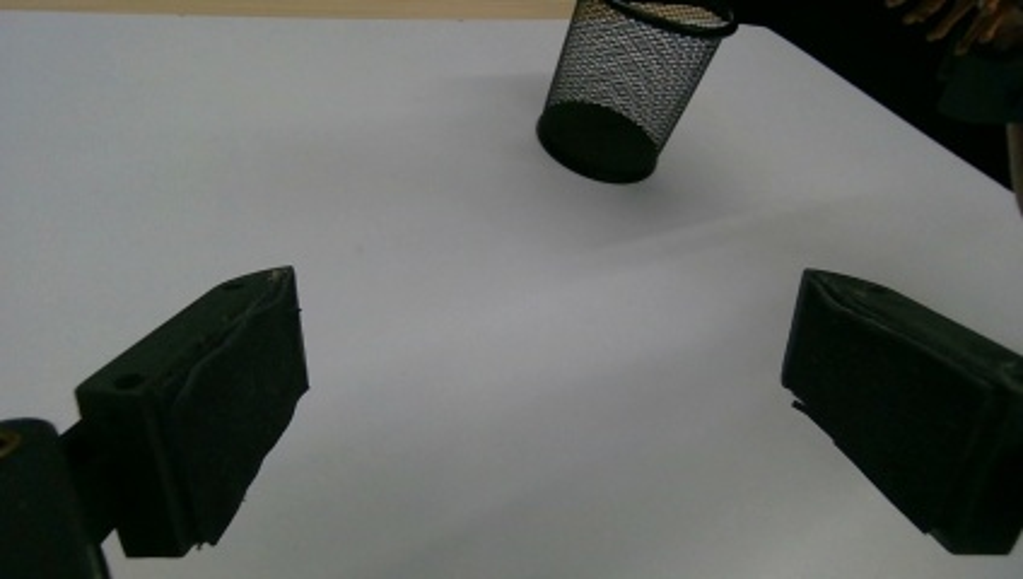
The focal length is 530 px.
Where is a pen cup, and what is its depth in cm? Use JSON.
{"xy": [640, 44], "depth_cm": 26.2}
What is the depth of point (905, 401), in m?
0.070
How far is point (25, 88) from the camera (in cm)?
26.0
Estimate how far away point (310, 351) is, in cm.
20.5
